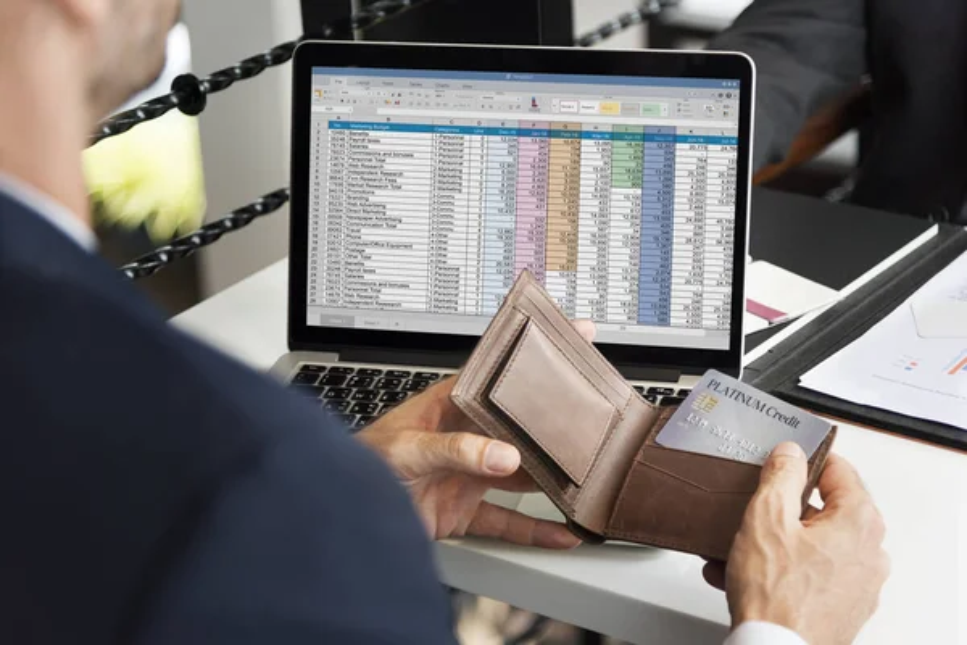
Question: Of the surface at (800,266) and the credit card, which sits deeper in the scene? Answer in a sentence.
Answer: Between the credit card and the surface at (800,266), the one that lies farther from the camera is the surface at (800,266).

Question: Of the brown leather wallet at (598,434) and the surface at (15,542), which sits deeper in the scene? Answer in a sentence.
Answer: Between the surface at (15,542) and the brown leather wallet at (598,434), the one that lies farther from the camera is the brown leather wallet at (598,434).

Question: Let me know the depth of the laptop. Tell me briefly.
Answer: The laptop appears at a camera distance of 123 cm.

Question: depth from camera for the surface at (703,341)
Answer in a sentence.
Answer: Looking through the camera, the surface at (703,341) is about 122 cm away.

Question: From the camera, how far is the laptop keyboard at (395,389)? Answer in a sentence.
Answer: The camera is separated from the laptop keyboard at (395,389) by 122 cm.

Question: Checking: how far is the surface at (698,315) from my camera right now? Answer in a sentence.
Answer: The surface at (698,315) appears at a camera distance of 122 cm.

